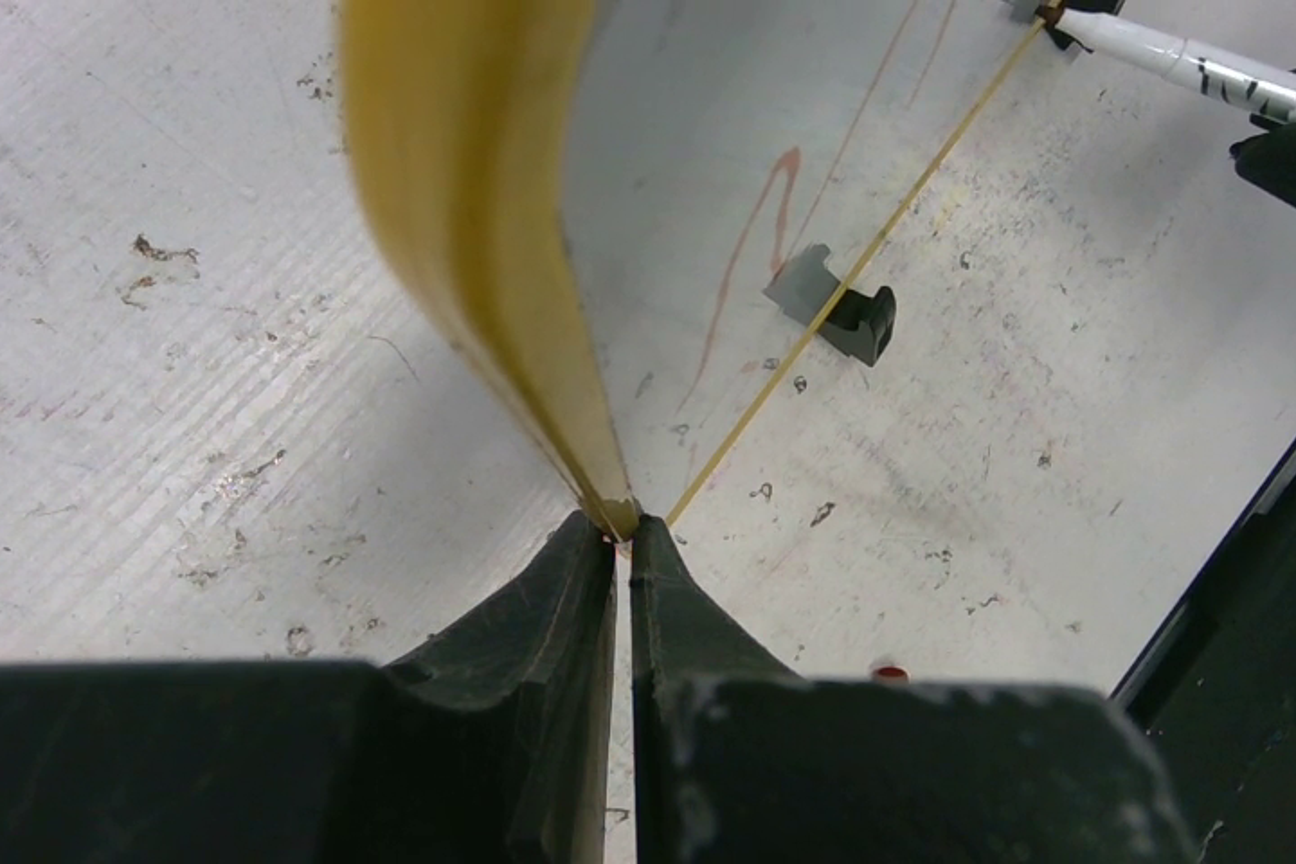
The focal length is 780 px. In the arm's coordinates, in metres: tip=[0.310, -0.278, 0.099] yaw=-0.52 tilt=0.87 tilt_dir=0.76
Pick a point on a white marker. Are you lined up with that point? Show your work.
White marker: at (1210, 71)
Going straight down, the gripper lands at: (537, 479)
Offset right in the picture: about 0.150 m
Offset up in the picture: about 0.107 m
Picture right, in the arm's axes = (cos(yaw), sin(yaw)) = (cos(-0.52), sin(-0.52)) = (0.868, -0.497)
Picture up, in the arm's axes = (-sin(yaw), cos(yaw)) = (0.497, 0.868)
Move = offset right * picture right + offset up * picture up = 0.150 * (0.868, -0.497) + 0.107 * (0.497, 0.868) = (0.183, 0.018) m
Target = tip + move = (0.310, -0.278) + (0.183, 0.018) = (0.493, -0.260) m
Distance to move = sqrt(0.183^2 + 0.018^2) = 0.184 m
Lined up (within 0.02 m)? 0.184 >= 0.02, so no
